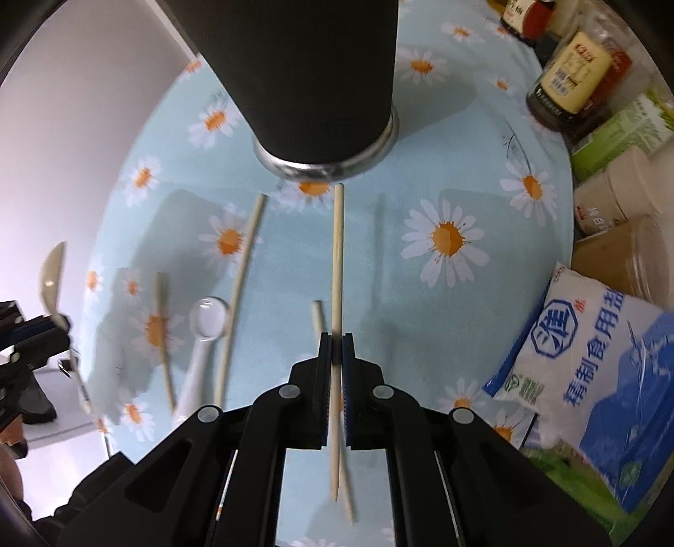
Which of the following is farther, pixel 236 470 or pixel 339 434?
pixel 339 434

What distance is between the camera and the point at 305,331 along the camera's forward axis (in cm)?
16.6

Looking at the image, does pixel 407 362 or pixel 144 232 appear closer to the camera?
pixel 407 362

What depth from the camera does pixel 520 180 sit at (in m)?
0.158

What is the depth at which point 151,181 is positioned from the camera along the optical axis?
0.198 metres

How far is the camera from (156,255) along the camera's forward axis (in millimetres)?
187

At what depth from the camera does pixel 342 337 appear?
119 mm

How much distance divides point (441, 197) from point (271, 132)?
122 millimetres

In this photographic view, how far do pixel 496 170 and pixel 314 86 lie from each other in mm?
153

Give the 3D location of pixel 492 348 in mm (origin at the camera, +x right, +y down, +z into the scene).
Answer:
(109, 48, 150)

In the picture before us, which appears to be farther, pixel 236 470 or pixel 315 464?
pixel 315 464

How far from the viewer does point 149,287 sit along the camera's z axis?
185mm

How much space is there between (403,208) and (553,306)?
0.127 metres

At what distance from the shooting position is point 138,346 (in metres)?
0.181

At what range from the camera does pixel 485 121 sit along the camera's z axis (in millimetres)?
167

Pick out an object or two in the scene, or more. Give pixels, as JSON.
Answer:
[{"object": "long pale wooden chopstick", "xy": [337, 269]}]

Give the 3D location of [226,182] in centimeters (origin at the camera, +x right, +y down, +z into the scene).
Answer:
(-8.7, -7.8, 18.5)

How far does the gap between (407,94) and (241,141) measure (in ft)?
0.495
